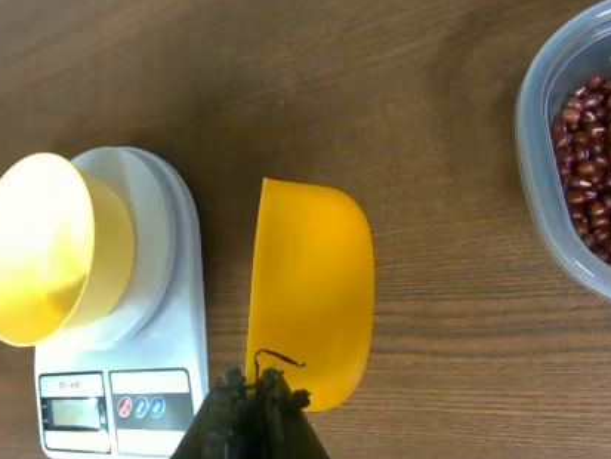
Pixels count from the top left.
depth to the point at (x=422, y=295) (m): 0.268
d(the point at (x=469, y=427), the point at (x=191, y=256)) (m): 0.184
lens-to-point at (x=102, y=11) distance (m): 0.414
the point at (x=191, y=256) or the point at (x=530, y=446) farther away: point at (x=191, y=256)
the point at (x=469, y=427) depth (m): 0.250
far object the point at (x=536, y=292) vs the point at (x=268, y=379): point at (x=536, y=292)
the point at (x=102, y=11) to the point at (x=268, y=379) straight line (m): 0.436
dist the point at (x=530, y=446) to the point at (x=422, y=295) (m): 0.084
